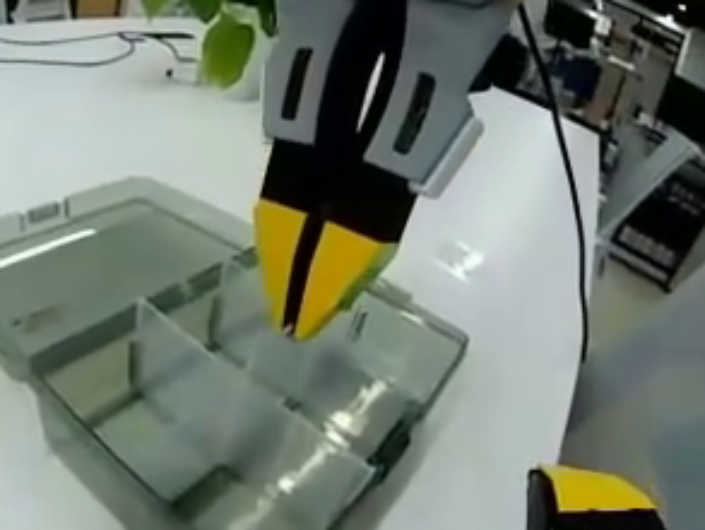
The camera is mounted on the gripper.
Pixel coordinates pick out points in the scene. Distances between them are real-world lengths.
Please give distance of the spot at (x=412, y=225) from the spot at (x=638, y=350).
Straight-line distance, the spot at (x=412, y=225) to the spot at (x=638, y=350): 9 inches.

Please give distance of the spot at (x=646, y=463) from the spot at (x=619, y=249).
Straight-line distance, the spot at (x=646, y=463) to the spot at (x=619, y=249): 122 inches.

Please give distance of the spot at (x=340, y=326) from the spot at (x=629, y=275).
Straight-line distance, the spot at (x=340, y=326) to the spot at (x=629, y=275): 120 inches.

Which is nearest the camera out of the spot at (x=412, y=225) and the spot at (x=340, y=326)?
Of the spot at (x=412, y=225) and the spot at (x=340, y=326), nearest the camera position is the spot at (x=340, y=326).

